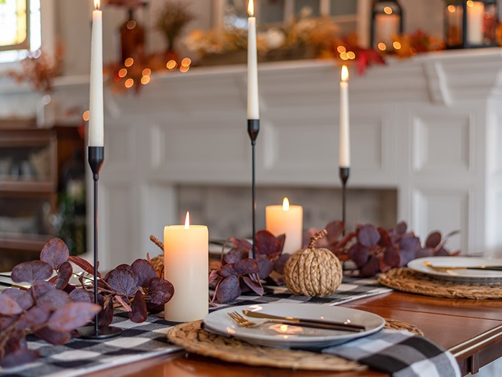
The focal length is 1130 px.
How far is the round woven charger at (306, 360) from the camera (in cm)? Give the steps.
Opposite edges: (166, 336), (422, 334)
Actual span ≈ 38.1 cm
Apparent span = √((422 - 166)² + (336 - 334)²) = 256 px
Depth = focal length · actual span / apparent span = 1130 · 38.1 / 256 = 168.2 cm
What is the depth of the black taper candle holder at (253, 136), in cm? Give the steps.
Opposite edges: (252, 118), (252, 258)
Actual span ≈ 28.2 cm
Apparent span = 258 - 118 = 140 px
Depth = focal length · actual span / apparent span = 1130 · 28.2 / 140 = 227.6 cm
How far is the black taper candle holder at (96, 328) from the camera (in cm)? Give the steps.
Opposite edges: (100, 146), (100, 339)
Actual span ≈ 31.5 cm
Apparent span = 339 - 146 = 193 px
Depth = focal length · actual span / apparent span = 1130 · 31.5 / 193 = 184.4 cm
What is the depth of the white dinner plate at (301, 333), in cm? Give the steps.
Opposite edges: (203, 319), (383, 327)
Actual span ≈ 28.5 cm
Apparent span = √((383 - 203)² + (327 - 319)²) = 180 px
Depth = focal length · actual span / apparent span = 1130 · 28.5 / 180 = 178.9 cm
